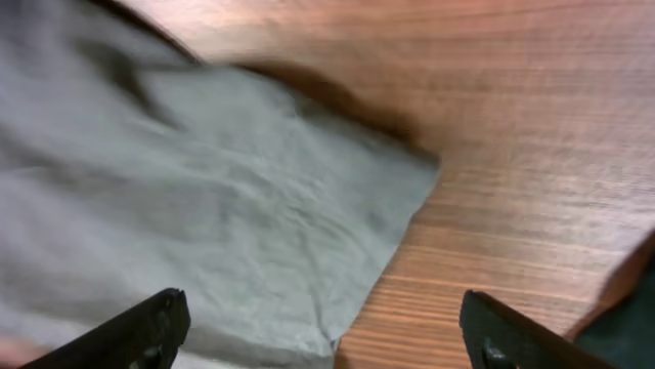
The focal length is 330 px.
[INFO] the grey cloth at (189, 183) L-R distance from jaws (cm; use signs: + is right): -7.2
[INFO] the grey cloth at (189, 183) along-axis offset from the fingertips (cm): 8.8
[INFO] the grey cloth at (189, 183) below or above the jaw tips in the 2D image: above
